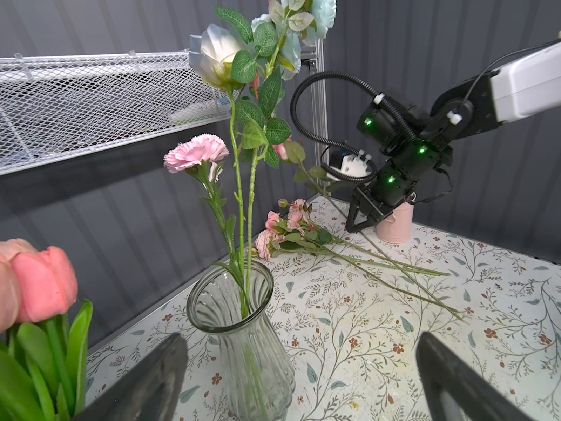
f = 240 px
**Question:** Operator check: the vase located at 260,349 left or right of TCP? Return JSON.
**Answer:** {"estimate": "left"}

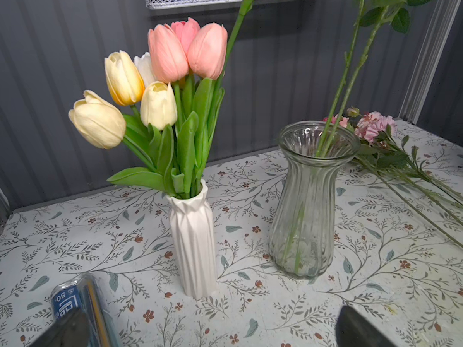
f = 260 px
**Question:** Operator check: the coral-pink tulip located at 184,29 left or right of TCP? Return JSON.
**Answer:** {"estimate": "left"}

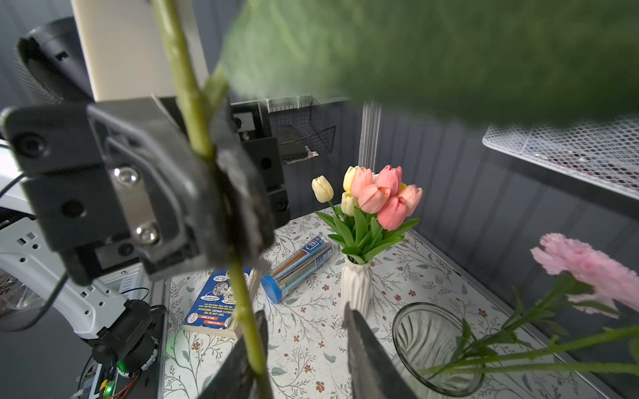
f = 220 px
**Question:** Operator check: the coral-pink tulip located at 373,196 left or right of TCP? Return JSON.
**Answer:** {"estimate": "right"}

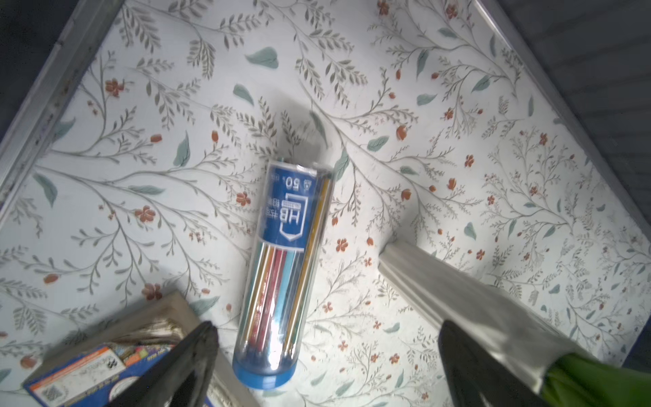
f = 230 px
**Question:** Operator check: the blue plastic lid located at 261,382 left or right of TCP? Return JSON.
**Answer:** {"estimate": "left"}

